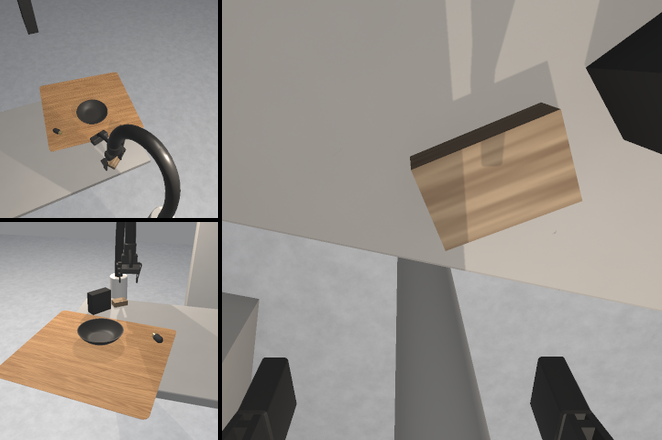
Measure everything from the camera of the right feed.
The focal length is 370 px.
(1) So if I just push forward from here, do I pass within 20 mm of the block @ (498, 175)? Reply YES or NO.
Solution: NO
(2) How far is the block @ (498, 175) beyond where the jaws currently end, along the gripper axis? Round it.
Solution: 7 cm
